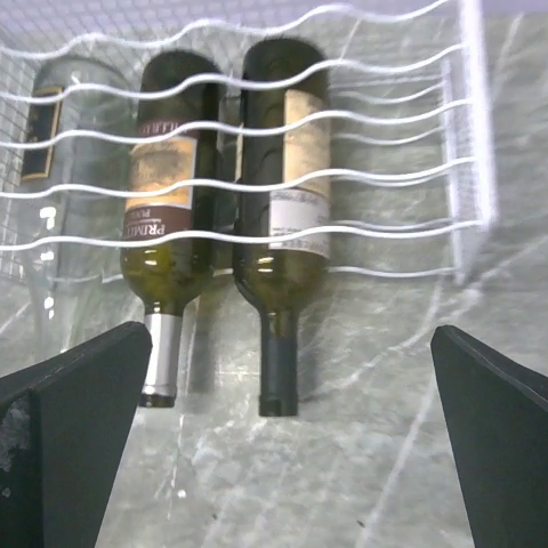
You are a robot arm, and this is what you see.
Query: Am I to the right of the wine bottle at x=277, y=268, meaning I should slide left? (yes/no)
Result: yes
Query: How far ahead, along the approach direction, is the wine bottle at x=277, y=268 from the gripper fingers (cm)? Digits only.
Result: 15.0
